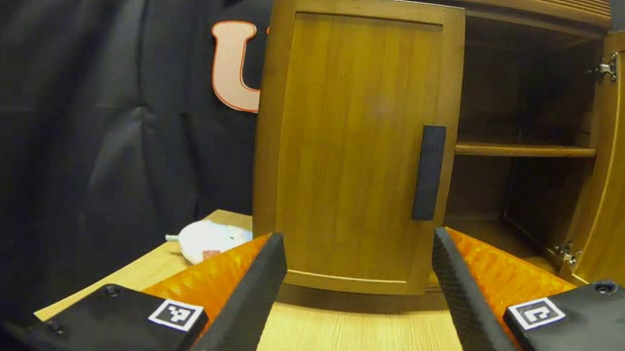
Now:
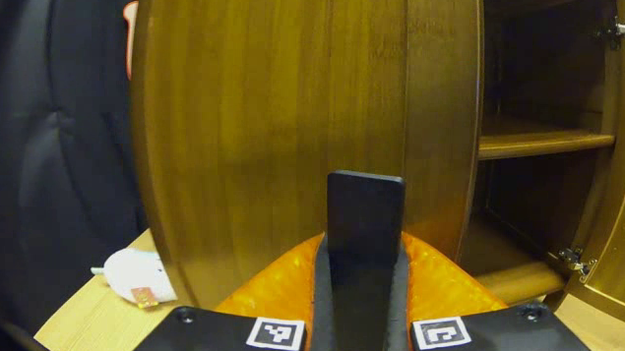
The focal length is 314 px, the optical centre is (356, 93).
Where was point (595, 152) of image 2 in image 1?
[583, 162]
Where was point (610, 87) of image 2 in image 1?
[596, 112]
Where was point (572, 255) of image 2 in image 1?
[564, 248]
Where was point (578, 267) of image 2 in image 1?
[567, 258]
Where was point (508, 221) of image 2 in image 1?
[520, 225]
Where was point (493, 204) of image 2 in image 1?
[511, 212]
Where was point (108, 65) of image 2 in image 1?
[193, 73]
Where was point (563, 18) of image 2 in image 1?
[569, 57]
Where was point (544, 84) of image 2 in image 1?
[554, 110]
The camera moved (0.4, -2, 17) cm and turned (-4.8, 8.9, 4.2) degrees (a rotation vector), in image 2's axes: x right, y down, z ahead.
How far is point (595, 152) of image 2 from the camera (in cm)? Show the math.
Same point in image 1: (583, 162)
Lens distortion: too large to triangulate
Depth by eye ≈ 34.7 cm
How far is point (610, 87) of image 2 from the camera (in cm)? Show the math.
Same point in image 1: (596, 112)
Lens distortion: too large to triangulate
Depth by eye ≈ 32.4 cm
